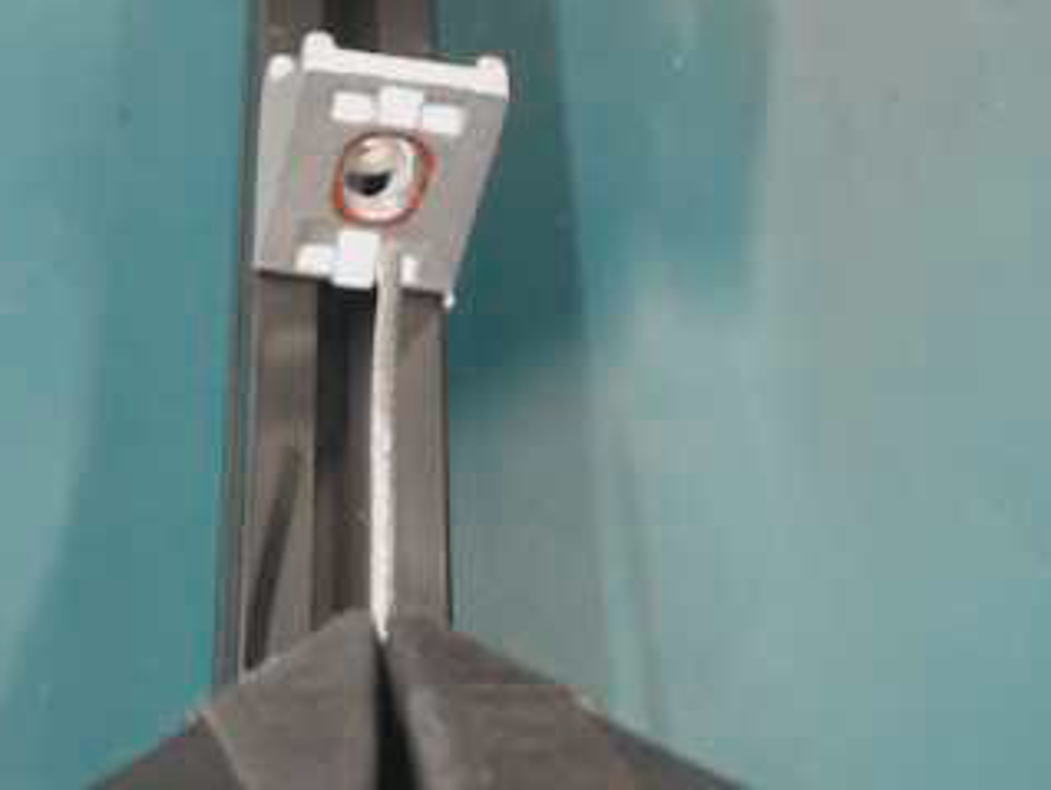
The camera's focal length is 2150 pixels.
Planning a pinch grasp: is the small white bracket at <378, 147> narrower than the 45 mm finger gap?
yes
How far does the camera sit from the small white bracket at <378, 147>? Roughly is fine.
approx. 200 mm
